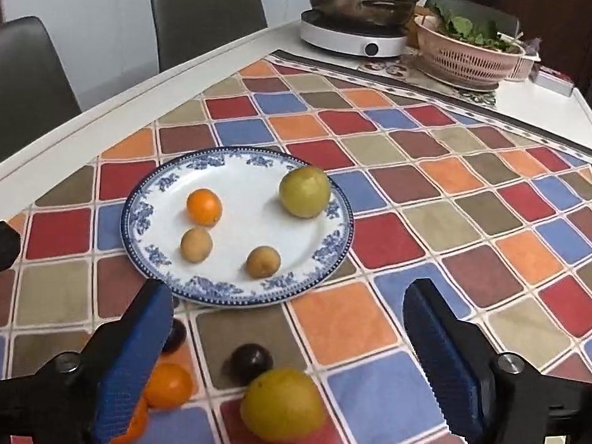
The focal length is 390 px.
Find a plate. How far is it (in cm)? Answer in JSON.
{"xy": [245, 177], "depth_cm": 41.9}
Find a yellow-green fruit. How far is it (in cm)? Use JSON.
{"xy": [280, 408], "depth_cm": 18.7}
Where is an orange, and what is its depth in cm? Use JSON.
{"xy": [171, 386], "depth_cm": 20.7}
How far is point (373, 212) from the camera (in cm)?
39.6
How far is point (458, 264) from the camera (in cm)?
34.1
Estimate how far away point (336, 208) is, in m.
0.378
